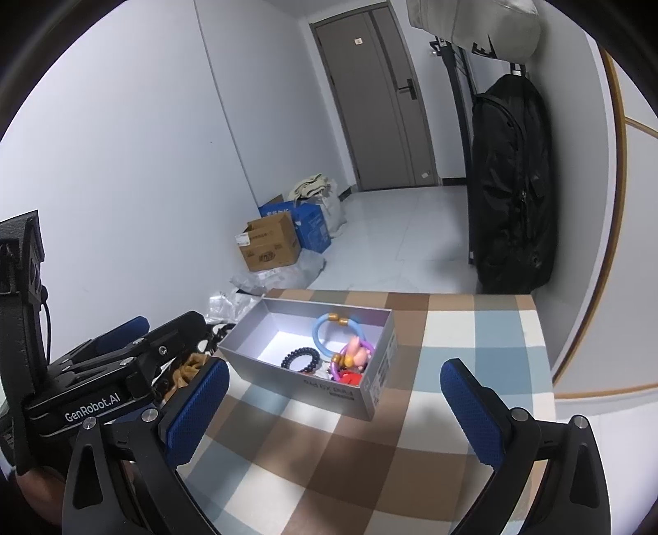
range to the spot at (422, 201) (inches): 75
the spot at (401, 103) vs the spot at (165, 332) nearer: spot at (165, 332)
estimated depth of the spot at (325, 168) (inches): 82
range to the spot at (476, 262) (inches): 20
